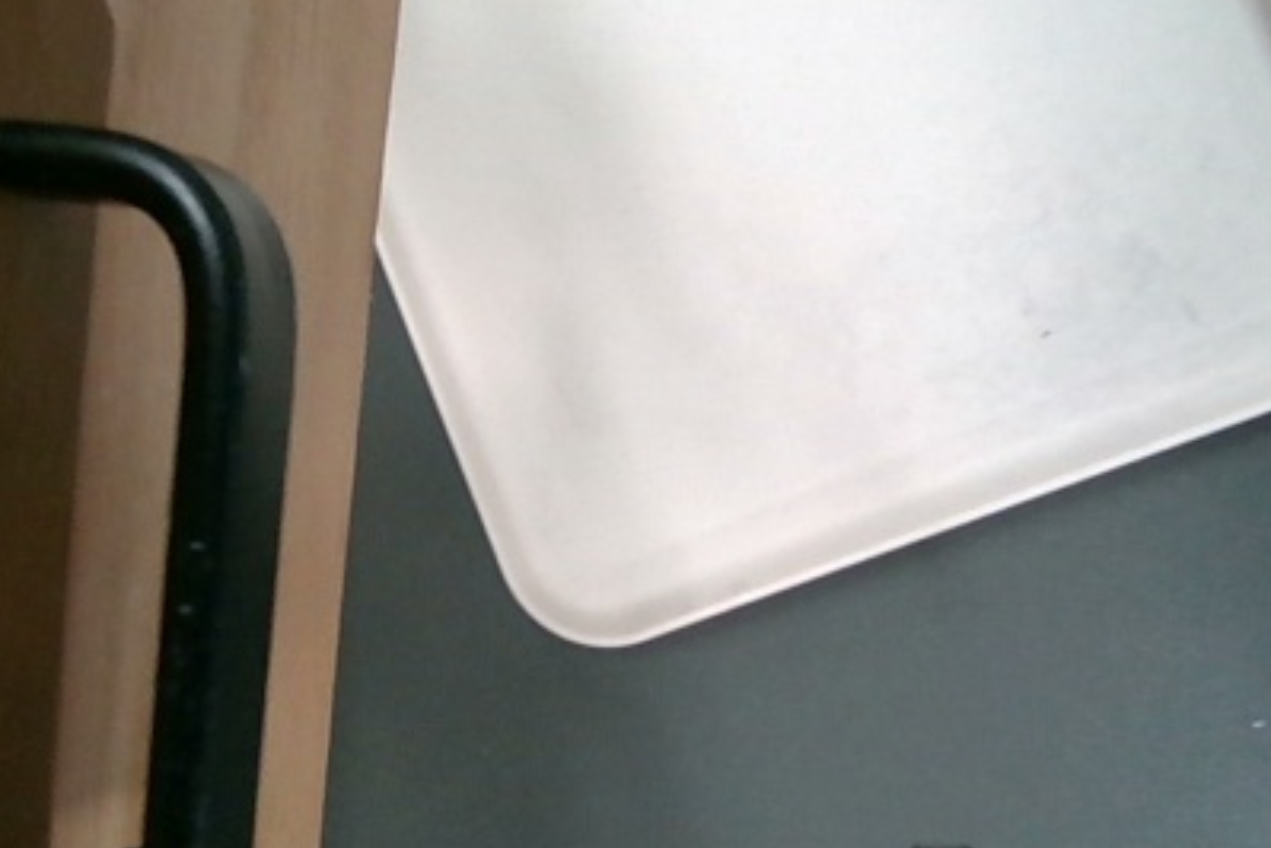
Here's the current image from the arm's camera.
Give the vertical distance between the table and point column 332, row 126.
~7.5 in
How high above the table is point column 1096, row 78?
~0.0 in
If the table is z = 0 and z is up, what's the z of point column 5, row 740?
~10.3 in
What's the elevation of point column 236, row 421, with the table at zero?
~10.8 in
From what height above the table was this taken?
~15.0 in
